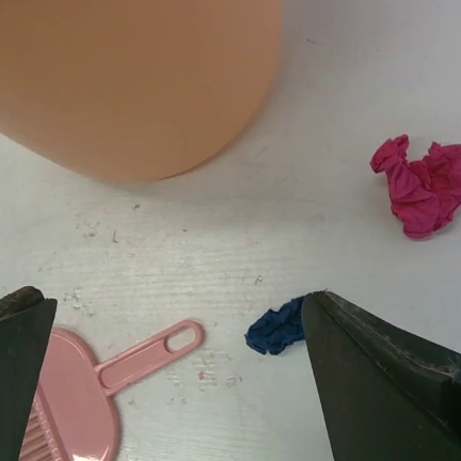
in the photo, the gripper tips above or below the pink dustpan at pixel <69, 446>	Above
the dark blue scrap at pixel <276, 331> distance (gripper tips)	0.157 metres
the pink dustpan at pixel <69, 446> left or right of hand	Left
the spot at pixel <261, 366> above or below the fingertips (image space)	Below
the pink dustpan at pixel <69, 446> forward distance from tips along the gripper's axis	0.016 metres
